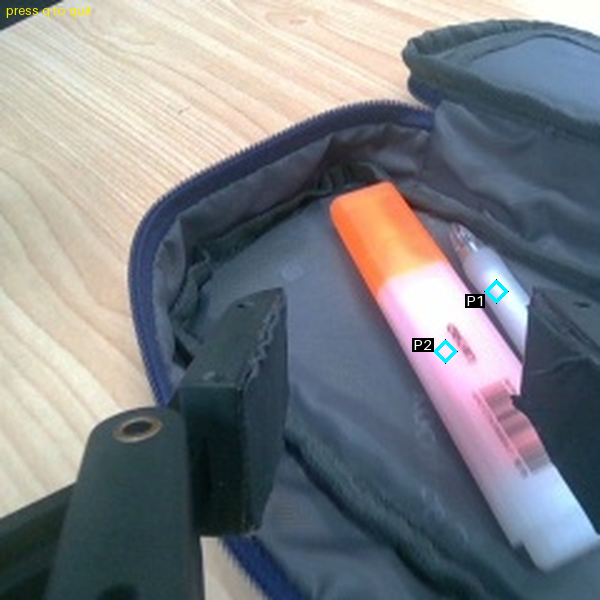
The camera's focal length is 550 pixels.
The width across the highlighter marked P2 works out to 24 millimeters.
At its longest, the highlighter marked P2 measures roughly 120 millimeters.
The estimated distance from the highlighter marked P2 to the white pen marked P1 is 29 millimeters.
